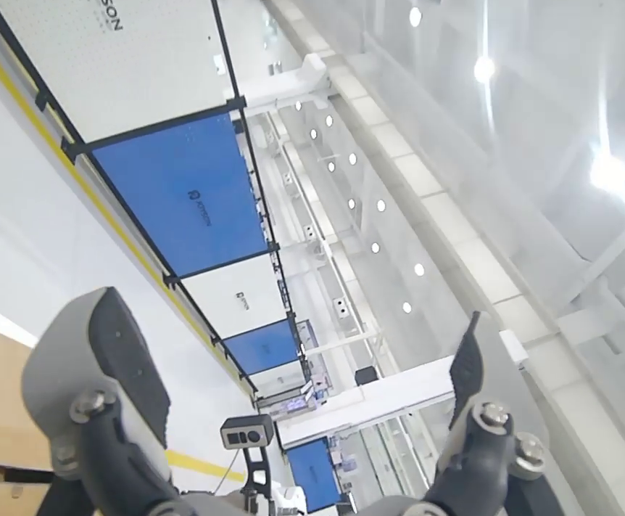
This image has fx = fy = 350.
the point at x=528, y=200 range from camera (metres): 4.77
the point at x=282, y=341 distance from viewpoint (metres): 5.03
the point at x=117, y=99–the point at x=528, y=200 distance (metres): 4.87
less depth (the point at x=142, y=17 vs the point at x=589, y=444): point at x=142, y=17
camera depth of the point at x=249, y=3 (metres): 7.66
range the point at x=349, y=252 to the point at x=249, y=3 (metres): 5.66
camera depth of the point at x=117, y=99 (metres): 2.07
